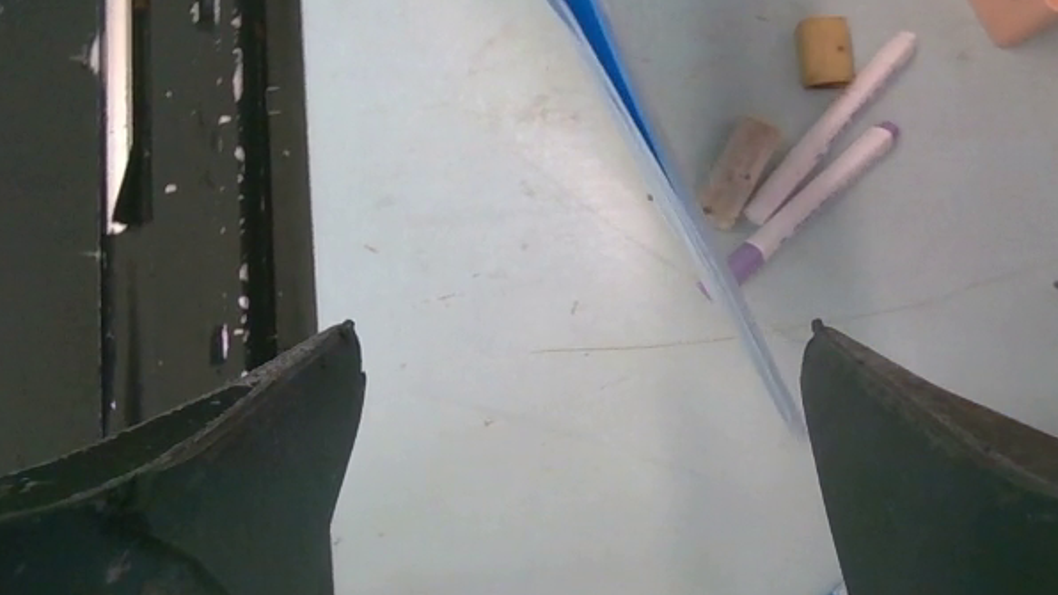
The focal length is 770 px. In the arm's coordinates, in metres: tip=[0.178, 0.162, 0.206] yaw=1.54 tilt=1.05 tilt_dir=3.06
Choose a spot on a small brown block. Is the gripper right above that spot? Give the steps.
Small brown block: pixel (751, 148)
Going straight down, the gripper lands at: (543, 359)
Offset right in the image ~ 0.095 m
Offset up in the image ~ 0.097 m
Image right, in the arm's axes = (cos(yaw), sin(yaw)) = (cos(1.54), sin(1.54)) = (0.031, 1.000)
Image up, in the arm's axes = (-sin(yaw), cos(yaw)) = (-1.000, 0.031)
Move = offset right * image right + offset up * image up = 0.095 * (0.031, 1.000) + 0.097 * (-1.000, 0.031) = (-0.094, 0.098) m
New position = tip + move = (0.178, 0.162) + (-0.094, 0.098) = (0.084, 0.260) m
Length of the move = sqrt((-0.094)**2 + 0.098**2) = 0.136 m
Lined up (within 0.02 m)? 0.136 >= 0.02, so no
